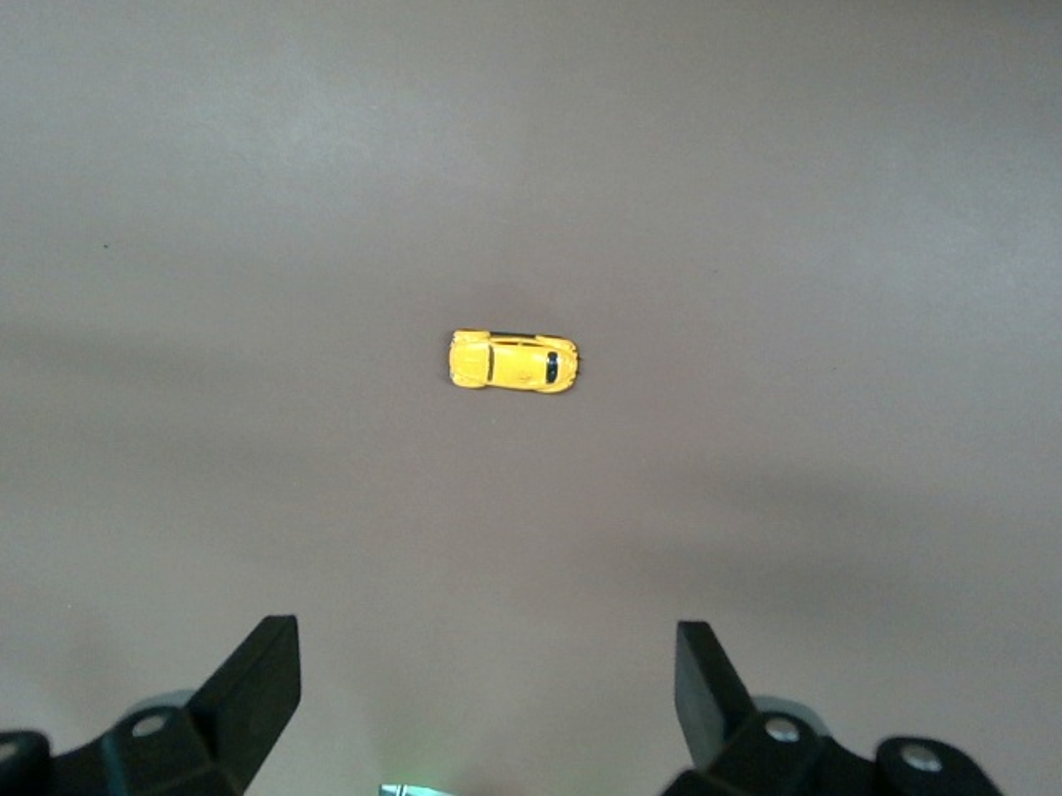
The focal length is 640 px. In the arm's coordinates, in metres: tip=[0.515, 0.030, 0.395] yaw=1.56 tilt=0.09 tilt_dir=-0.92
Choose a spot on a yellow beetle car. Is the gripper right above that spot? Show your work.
Yellow beetle car: at (540, 364)
Where the gripper would land: (549, 392)
Error right in the picture ≈ -0.006 m
Error up in the picture ≈ 0.028 m
Picture right, in the arm's axes = (cos(yaw), sin(yaw)) = (cos(1.56), sin(1.56)) = (0.011, 1.000)
Picture up, in the arm's axes = (-sin(yaw), cos(yaw)) = (-1.000, 0.011)
Move = error right · picture right + error up · picture up = -0.006 · (0.011, 1.000) + 0.028 · (-1.000, 0.011) = (-0.028, -0.006) m
New position = tip + move = (0.515, 0.030) + (-0.028, -0.006) = (0.487, 0.024) m
Distance to move = √((-0.028)² + (-0.006)²) = 0.029 m
Lined up (within 0.02 m)? 0.029 ≥ 0.02, so no
